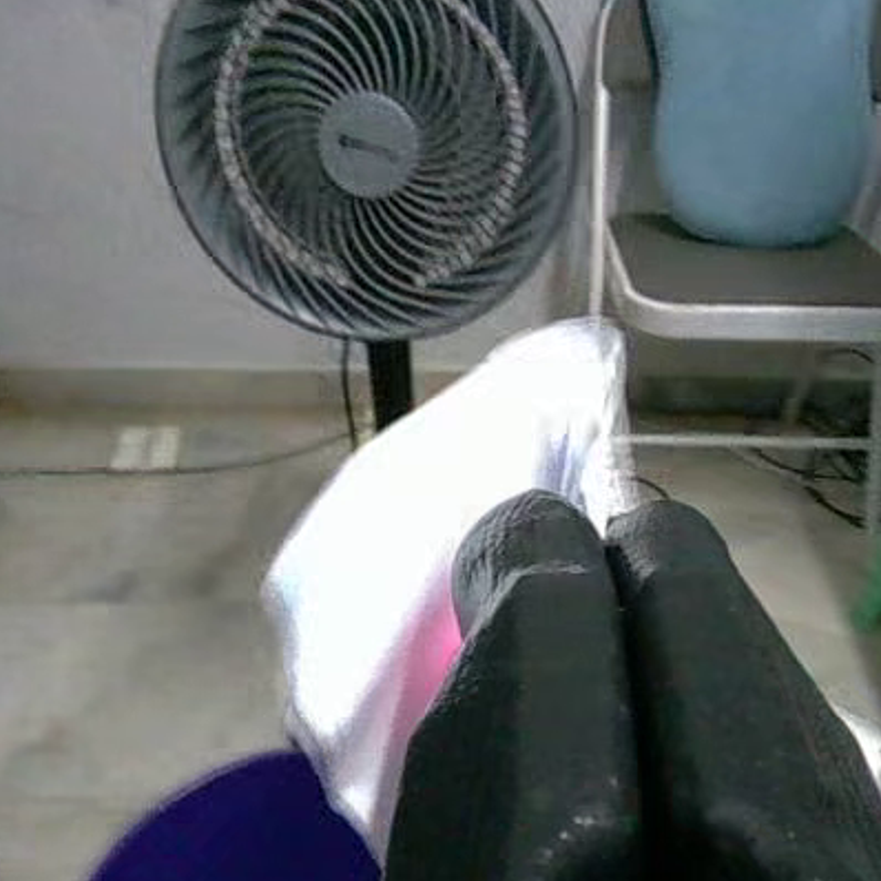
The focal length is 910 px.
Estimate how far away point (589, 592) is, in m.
0.073
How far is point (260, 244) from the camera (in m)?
0.607
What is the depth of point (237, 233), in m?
0.600
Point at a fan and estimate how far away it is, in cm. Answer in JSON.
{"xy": [366, 129], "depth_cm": 57.1}
